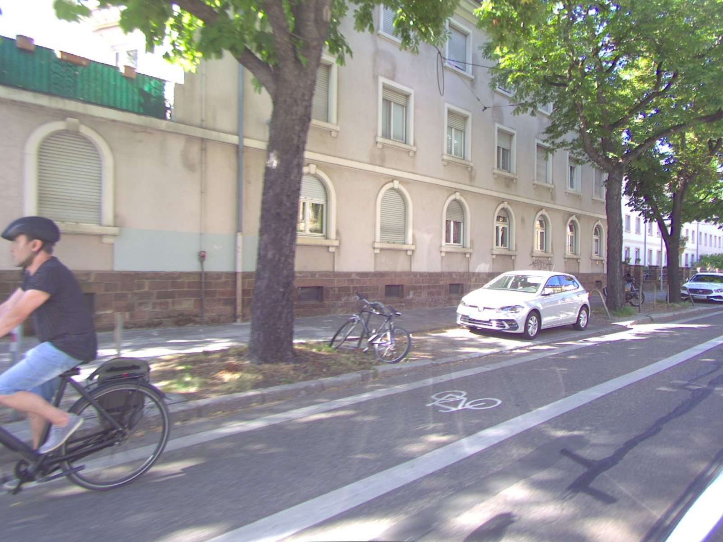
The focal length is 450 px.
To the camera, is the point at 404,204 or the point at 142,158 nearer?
the point at 142,158

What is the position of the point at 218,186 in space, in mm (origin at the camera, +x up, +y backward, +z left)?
(1827, -10046, 3199)

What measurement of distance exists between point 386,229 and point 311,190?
2854mm

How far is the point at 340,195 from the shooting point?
1227 centimetres

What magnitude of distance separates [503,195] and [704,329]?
26.4ft

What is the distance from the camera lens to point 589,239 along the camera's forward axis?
22532mm

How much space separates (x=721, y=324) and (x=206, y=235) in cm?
1385

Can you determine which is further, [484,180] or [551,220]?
[551,220]

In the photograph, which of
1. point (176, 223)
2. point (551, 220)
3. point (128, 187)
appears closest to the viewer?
point (128, 187)

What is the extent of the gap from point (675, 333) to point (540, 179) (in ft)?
32.2

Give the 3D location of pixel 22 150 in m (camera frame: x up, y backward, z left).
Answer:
(2.01, -7.74, 5.86)

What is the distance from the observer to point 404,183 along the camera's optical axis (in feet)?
45.5

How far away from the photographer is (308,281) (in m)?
11.6

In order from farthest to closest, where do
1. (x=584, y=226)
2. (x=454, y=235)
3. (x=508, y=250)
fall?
(x=584, y=226), (x=508, y=250), (x=454, y=235)

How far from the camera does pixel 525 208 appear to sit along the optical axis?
1852 centimetres

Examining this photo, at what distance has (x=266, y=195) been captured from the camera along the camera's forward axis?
6.00m

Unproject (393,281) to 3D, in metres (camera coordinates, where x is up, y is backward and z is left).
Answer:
(-0.30, -13.61, -0.98)

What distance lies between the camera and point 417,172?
14165mm

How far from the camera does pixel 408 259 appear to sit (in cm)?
1413

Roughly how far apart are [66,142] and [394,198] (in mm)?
8500

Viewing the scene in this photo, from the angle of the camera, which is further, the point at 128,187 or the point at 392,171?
the point at 392,171

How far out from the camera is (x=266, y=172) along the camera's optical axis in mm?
6026

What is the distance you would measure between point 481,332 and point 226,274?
19.5 feet
